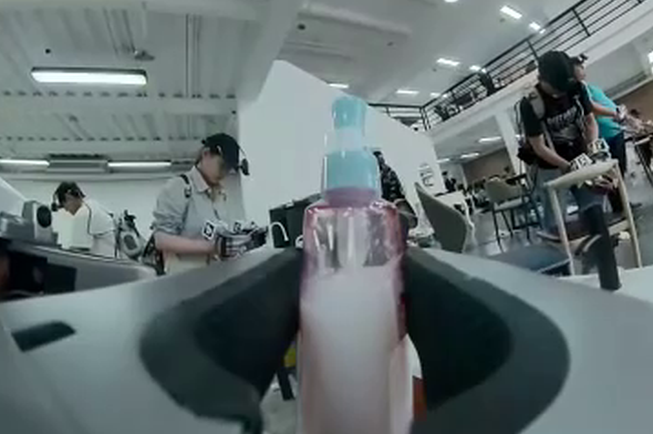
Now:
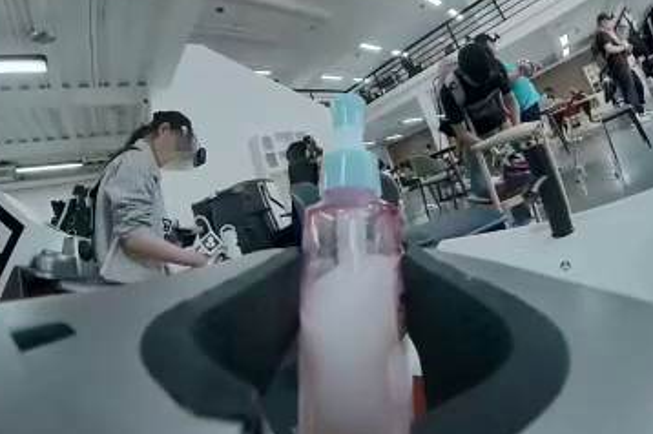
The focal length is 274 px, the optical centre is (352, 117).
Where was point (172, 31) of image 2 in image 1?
[261, 51]
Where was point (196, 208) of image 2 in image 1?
[273, 214]
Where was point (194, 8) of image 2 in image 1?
[282, 31]
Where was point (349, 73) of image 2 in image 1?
[425, 88]
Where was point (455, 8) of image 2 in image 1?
[536, 22]
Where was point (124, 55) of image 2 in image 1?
[216, 71]
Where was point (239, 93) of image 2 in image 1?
[319, 108]
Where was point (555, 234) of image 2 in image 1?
[604, 287]
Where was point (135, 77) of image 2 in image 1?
[225, 90]
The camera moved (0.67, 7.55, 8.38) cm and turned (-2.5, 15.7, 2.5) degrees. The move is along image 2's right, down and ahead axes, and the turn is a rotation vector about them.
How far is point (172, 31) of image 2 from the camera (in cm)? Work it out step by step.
Same point in image 1: (261, 51)
Lens distortion: too large to triangulate
Depth by eye ≈ 207.4 cm
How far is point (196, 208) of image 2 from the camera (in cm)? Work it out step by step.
Same point in image 1: (273, 214)
Lens distortion: too large to triangulate
Depth by eye ≈ 263.0 cm
